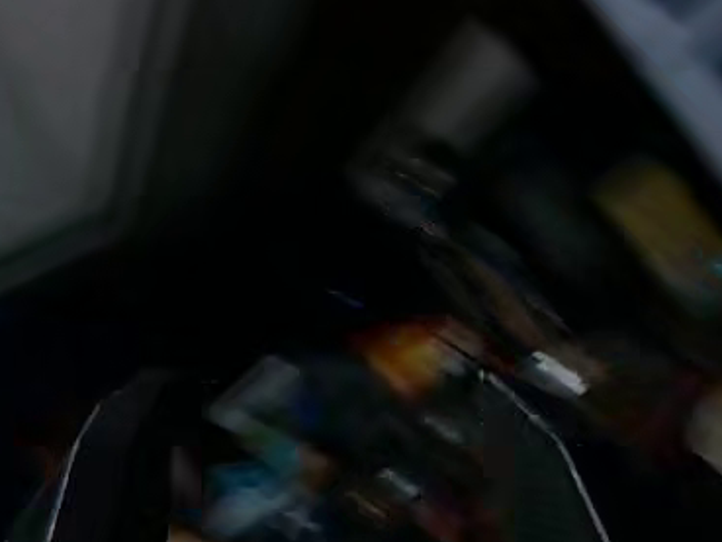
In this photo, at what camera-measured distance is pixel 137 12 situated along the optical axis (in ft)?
3.132

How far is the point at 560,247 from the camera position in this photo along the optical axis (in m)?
0.863

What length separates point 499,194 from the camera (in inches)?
33.96

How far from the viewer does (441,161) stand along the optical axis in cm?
114.8

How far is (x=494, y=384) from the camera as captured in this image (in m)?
0.110

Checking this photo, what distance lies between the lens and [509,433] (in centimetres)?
10.3

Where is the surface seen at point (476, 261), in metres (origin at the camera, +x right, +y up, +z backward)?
(0.118, 0.011, -0.840)

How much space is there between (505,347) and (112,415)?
2.570 feet

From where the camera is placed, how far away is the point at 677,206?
0.879 metres

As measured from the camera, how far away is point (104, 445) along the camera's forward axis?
0.270 ft

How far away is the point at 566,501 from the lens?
0.083 metres

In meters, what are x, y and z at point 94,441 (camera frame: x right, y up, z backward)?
(-0.029, -0.019, -0.083)

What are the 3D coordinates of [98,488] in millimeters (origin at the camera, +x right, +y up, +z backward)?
(-26, -22, -76)
